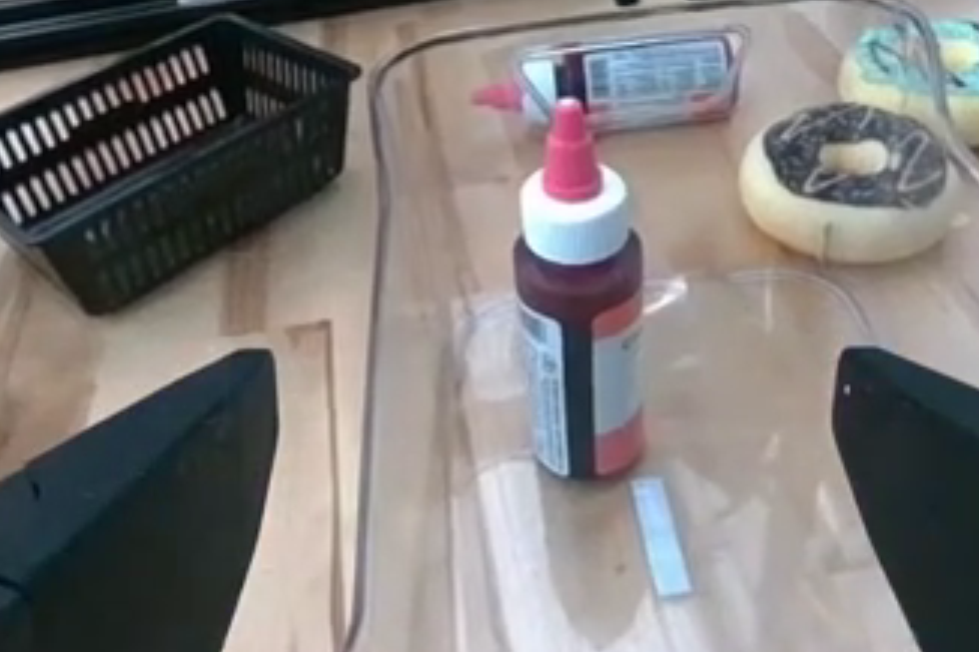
Quick check: the red food-colouring bottle wider than 0.8 inches? (Y/N)
Y
How far is the black basket from me, looking through this camera? In inches, please. Round it. Write numbers in words.
fourteen inches
Say the depth of the red food-colouring bottle. In inches, please. Round it. Write numbers in words.
ten inches
